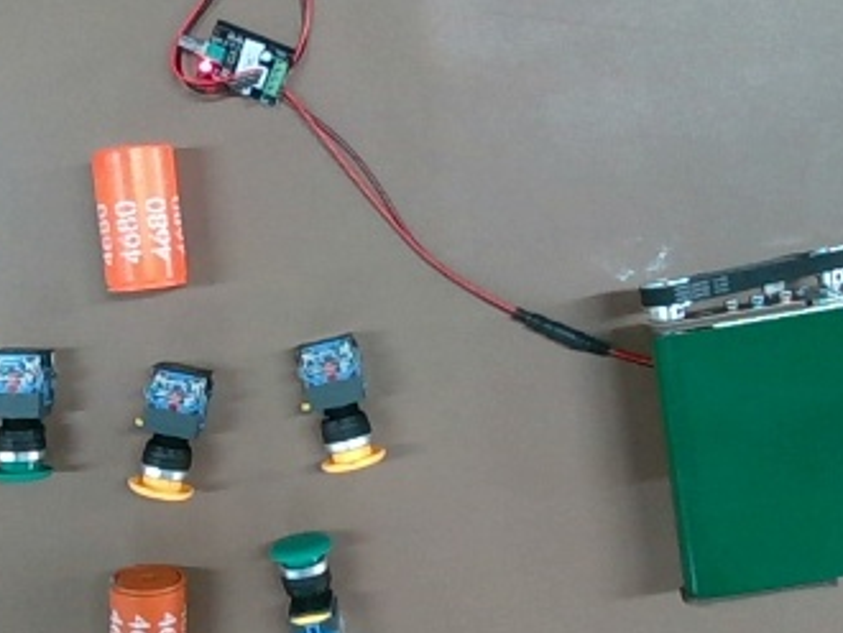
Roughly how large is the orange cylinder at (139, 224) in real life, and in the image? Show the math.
Real size ~ 8.0 cm
Edges: (131, 147), (147, 289)
Size in the image = sqrt((147 - 131)**2 + (289 - 147)**2) = 143 px
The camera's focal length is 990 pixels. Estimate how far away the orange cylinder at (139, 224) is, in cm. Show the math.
Depth = focal length * real size / size in the image = 990 * 8.0 / 143 = 55.4 cm
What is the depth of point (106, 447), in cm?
61.3
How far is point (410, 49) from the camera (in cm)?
57.7
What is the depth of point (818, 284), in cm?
54.7
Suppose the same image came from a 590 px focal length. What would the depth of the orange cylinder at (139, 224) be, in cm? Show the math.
Depth = focal length * real size / size in the image = 590 * 8.0 / 143 = 33.0 cm
